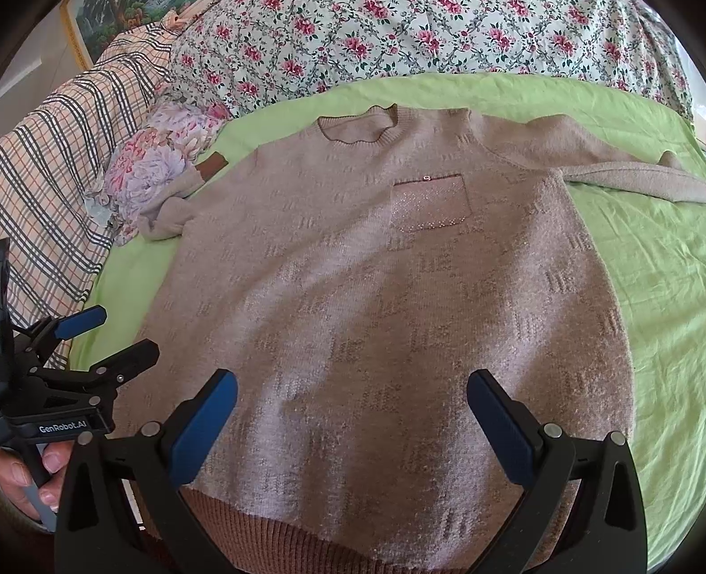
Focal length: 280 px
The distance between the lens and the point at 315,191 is 29.9 centimetres.
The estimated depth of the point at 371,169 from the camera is 31.6 centimetres.
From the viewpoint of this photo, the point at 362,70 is 42.1 centimetres away.
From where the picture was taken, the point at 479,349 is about 13.1 centimetres away.
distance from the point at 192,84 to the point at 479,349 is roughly 82.8 centimetres
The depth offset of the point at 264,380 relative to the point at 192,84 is -31.9 centimetres.
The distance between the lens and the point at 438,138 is 31.4 centimetres.
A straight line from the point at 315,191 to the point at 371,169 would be 7.6 centimetres long.
